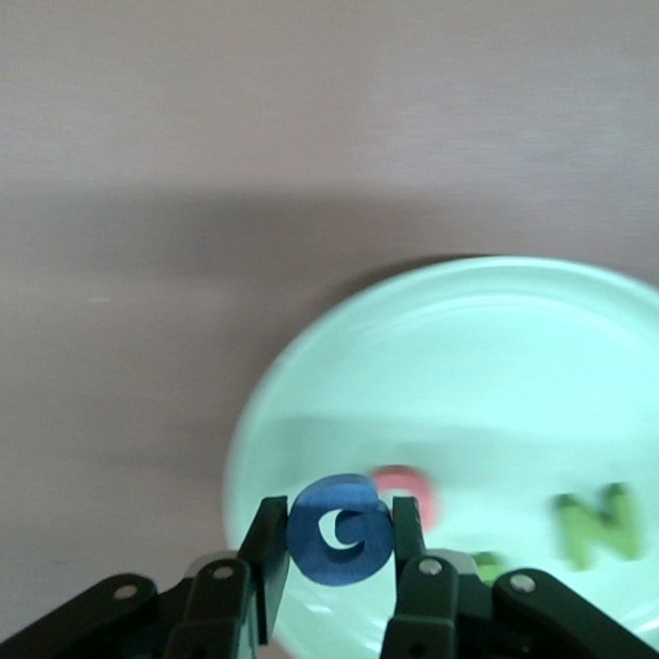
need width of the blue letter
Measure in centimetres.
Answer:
about 2.9 cm
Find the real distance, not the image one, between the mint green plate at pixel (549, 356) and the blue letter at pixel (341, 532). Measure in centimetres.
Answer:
about 10.3 cm
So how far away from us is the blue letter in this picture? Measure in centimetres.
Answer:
about 14.5 cm
